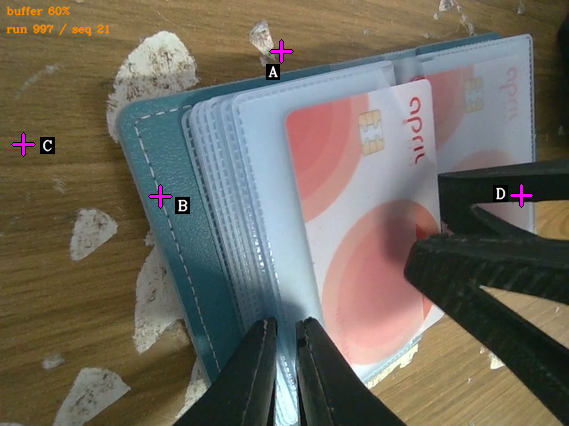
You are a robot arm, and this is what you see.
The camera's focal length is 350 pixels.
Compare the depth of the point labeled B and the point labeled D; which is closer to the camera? Between the point labeled B and the point labeled D, the one closer to the camera is the point labeled B.
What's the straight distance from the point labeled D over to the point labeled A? The straight-line distance between the point labeled D and the point labeled A is 3 inches.
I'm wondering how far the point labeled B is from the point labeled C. Straight-line distance, the point labeled C to the point labeled B: 1 inch.
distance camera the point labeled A The distance from the camera to the point labeled A is 4 inches.
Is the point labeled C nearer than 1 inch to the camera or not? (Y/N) N
